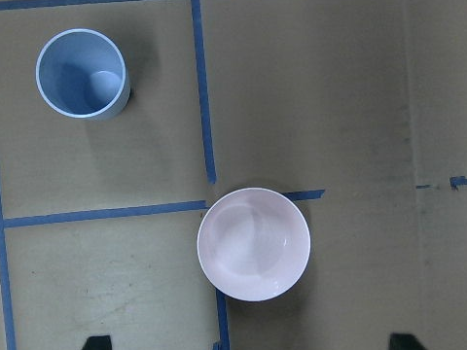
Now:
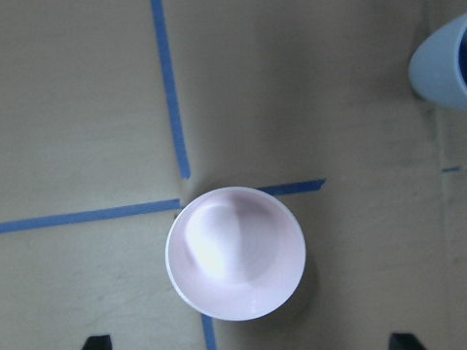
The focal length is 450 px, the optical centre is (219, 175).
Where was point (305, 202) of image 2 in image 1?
[308, 208]
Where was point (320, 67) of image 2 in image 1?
[323, 100]
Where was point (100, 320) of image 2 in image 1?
[129, 305]
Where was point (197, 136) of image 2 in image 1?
[224, 149]
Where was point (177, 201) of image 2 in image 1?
[204, 202]
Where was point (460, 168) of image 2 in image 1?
[430, 186]
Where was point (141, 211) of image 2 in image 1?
[173, 209]
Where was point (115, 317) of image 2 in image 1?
[142, 302]
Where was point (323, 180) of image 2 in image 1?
[323, 190]
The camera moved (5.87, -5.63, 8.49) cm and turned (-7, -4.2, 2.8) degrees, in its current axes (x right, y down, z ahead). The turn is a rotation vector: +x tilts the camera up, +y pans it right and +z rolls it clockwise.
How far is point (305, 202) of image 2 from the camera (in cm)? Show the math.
Match in image 1: (308, 208)
Lens distortion: small
Without the rotation = (308, 208) rotated by (7, 4.2, -2.8) degrees = (343, 148)
Disparity in y = 148 - 202 = -54 px
Pixels from centre = 148 - 175 = -27 px
Depth = (focal length * move down - pixels from centre * move ahead) / disparity = (450 * (-5.63) - (-27) * 8.49) / (-54) = (-2533.5 - (-229.23)) / (-54) = -2304.27 / (-54) = 42.7 cm
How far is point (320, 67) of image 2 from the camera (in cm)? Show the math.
Match in image 1: (323, 100)
Lens distortion: small
Without the rotation = (323, 100) rotated by (7, 4.2, -2.8) degrees = (357, 34)
Disparity in x = 357 - 320 = 37 px
Pixels from centre = 357 - 219 = 138 px
Depth = (focal length * move right - pixels from centre * move ahead) / disparity = (450 * 5.87 - 138 * 8.49) / 37 = (2641.5 - 1171.62) / 37 = 1469.88 / 37 = 39.7 cm
